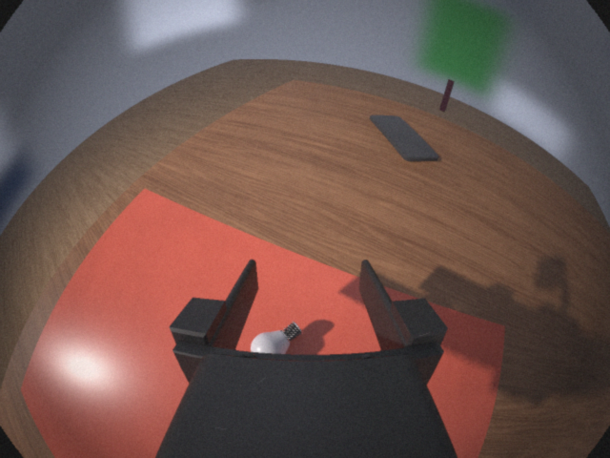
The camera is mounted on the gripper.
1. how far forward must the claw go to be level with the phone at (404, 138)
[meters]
about 0.224 meters
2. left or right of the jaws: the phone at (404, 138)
right
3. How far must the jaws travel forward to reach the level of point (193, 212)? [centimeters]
about 10.3 centimeters
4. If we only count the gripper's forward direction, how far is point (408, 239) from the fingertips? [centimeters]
about 8.0 centimeters
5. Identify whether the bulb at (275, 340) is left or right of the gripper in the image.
left
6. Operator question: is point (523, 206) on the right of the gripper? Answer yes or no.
yes
